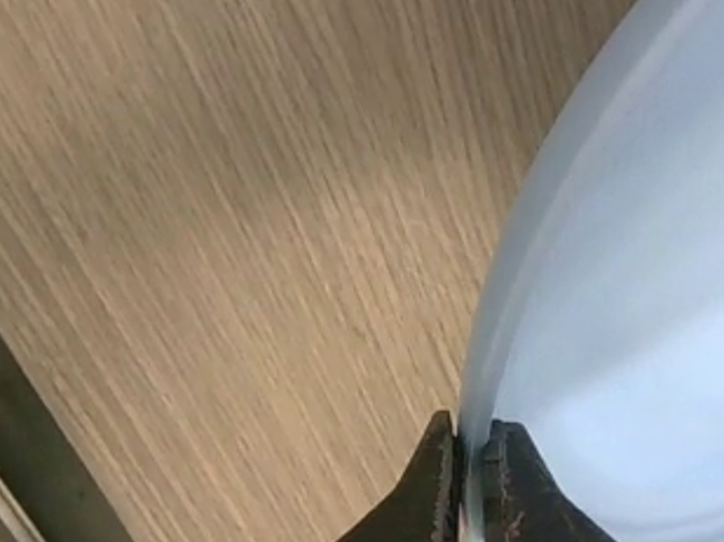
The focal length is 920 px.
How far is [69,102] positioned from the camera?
247 mm

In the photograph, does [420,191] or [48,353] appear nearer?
[420,191]

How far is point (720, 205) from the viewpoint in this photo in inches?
6.71

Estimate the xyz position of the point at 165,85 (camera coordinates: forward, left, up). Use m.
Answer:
(0.245, 0.049, 0.046)

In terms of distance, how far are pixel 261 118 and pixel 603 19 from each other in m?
0.092

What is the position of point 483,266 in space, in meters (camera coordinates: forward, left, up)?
(0.263, -0.035, 0.001)

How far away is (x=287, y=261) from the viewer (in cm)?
26.5

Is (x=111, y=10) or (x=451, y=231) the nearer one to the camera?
(x=111, y=10)

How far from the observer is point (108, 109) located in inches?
9.76

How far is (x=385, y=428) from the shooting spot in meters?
0.289

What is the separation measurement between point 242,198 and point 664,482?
13.3 cm

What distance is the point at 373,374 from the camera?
0.280 metres

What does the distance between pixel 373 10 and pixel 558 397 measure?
0.111 metres

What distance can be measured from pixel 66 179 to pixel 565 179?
173mm

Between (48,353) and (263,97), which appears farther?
(48,353)

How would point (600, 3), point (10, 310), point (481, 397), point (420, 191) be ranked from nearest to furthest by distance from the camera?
point (481, 397)
point (600, 3)
point (420, 191)
point (10, 310)

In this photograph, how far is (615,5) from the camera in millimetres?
231

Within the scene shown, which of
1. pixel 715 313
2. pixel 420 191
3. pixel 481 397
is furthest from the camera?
pixel 420 191

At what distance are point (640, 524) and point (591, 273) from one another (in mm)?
77

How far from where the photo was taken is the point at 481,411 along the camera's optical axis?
0.134m

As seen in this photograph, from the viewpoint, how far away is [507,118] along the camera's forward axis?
24.4 centimetres

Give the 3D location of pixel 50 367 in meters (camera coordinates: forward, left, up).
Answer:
(0.282, 0.089, -0.028)

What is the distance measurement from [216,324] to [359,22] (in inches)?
3.78
